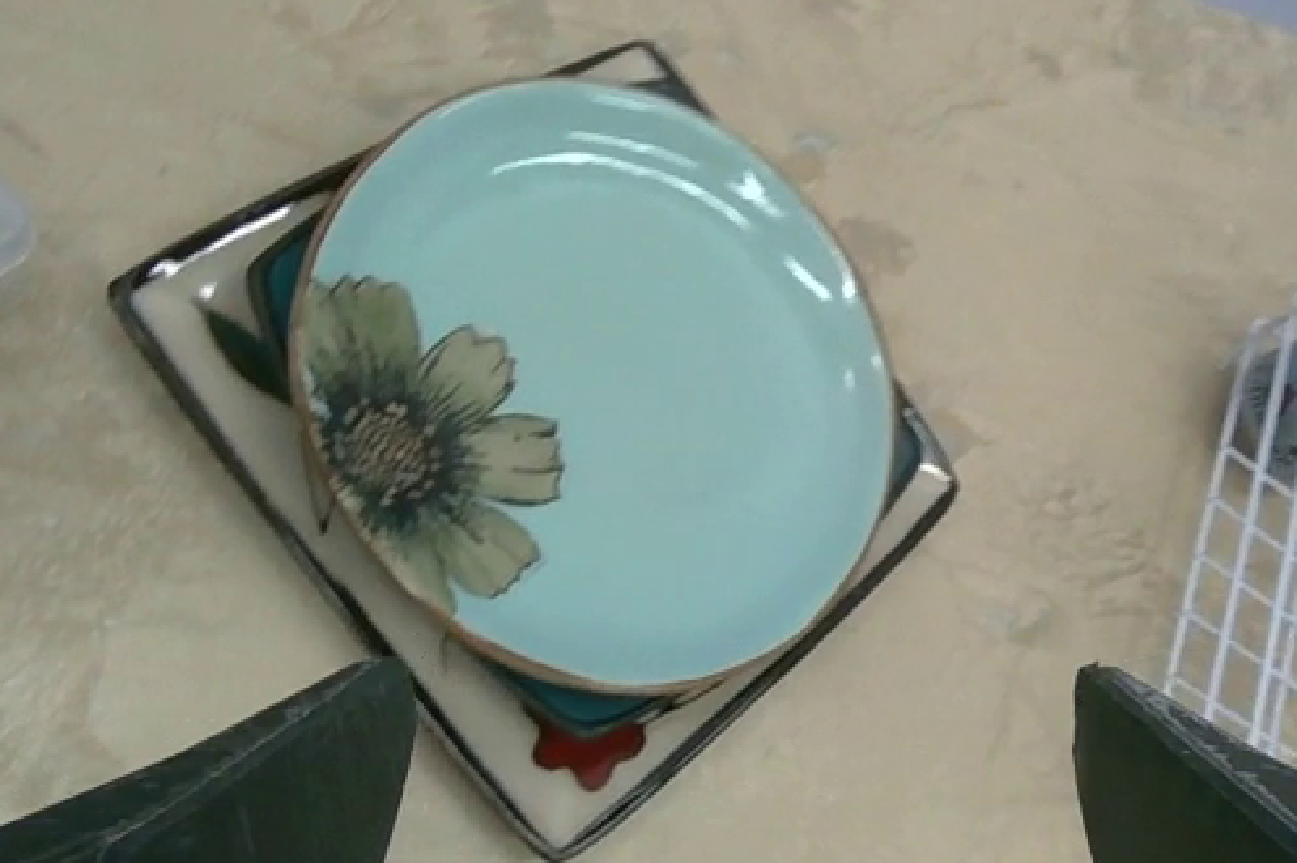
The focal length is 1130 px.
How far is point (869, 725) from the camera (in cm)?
41.9
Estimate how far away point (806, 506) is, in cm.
38.0
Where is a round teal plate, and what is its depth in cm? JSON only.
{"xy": [597, 398], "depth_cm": 36.1}
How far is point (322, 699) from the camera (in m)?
0.12
